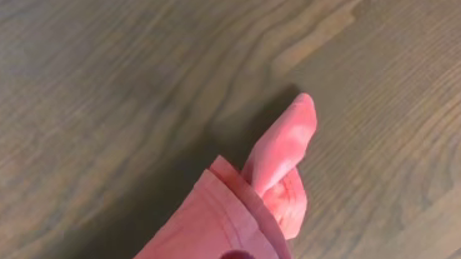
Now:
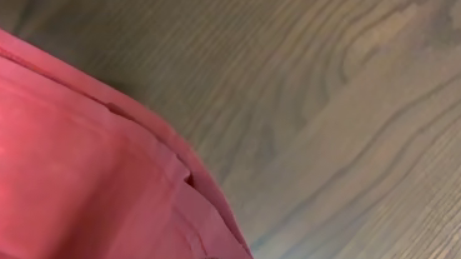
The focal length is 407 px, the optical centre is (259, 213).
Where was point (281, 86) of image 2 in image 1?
[411, 171]
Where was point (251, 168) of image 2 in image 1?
[380, 237]
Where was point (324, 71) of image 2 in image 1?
[450, 161]
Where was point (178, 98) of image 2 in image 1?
[323, 174]
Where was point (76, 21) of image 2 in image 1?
[254, 113]
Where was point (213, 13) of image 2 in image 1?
[358, 110]
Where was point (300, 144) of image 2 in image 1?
[425, 221]
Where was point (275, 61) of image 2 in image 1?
[407, 150]
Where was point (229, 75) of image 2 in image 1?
[367, 159]
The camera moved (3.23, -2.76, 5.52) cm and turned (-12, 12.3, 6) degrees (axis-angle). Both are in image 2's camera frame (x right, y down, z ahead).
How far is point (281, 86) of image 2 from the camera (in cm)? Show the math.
In image 1: (411, 171)
Lens distortion: small
With the camera's turn undone = (411, 171) rotated by (12, -12.3, -6) degrees = (313, 75)
Disparity in x = 313 - 281 = 32 px
Pixels from centre = 313 - 259 = 54 px
Depth = (focal length * move right - pixels from centre * move ahead) / disparity = (407 * 3.23 - 54 * 5.52) / 32 = (1314.61 - 298.08) / 32 = 1016.53 / 32 = 31.8 cm
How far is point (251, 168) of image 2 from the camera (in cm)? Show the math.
In image 1: (380, 237)
Lens distortion: small
With the camera's turn undone = (380, 237) rotated by (12, -12.3, -6) degrees = (287, 144)
Disparity in x = 287 - 251 = 36 px
Pixels from centre = 287 - 259 = 28 px
Depth = (focal length * move right - pixels from centre * move ahead) / disparity = (407 * 3.23 - 28 * 5.52) / 36 = (1314.61 - 154.56) / 36 = 1160.05 / 36 = 32.2 cm
